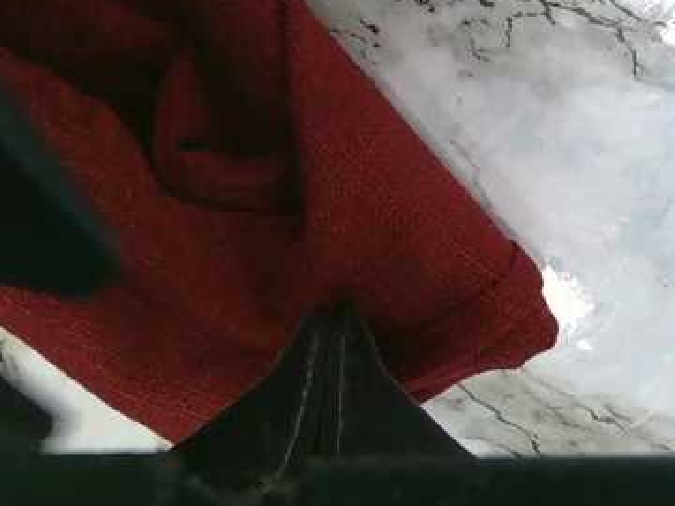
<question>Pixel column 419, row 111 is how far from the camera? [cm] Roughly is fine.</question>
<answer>14</answer>
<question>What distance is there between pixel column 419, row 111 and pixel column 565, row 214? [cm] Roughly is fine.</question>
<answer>4</answer>
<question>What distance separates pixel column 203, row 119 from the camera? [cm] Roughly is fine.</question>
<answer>14</answer>
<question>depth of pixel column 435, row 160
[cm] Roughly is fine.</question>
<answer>14</answer>
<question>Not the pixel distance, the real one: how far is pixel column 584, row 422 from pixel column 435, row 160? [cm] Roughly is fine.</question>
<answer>7</answer>
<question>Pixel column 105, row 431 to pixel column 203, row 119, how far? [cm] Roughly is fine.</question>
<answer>9</answer>
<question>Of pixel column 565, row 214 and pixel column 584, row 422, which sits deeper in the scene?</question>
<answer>pixel column 584, row 422</answer>
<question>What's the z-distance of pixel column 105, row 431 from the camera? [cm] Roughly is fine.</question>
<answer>19</answer>
